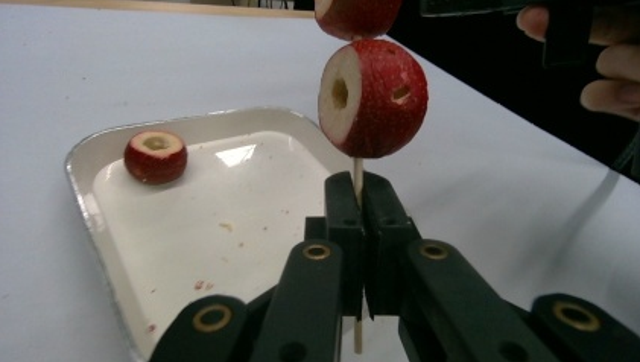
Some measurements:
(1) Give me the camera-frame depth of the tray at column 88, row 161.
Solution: Its depth is about 16.9 cm.
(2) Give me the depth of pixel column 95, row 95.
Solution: Its depth is about 22.8 cm.
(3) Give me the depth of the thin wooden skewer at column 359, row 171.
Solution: Its depth is about 8.9 cm.
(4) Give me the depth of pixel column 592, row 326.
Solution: Its depth is about 5.2 cm.
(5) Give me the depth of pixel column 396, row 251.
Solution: Its depth is about 7.4 cm.
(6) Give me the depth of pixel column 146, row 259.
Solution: Its depth is about 14.8 cm.
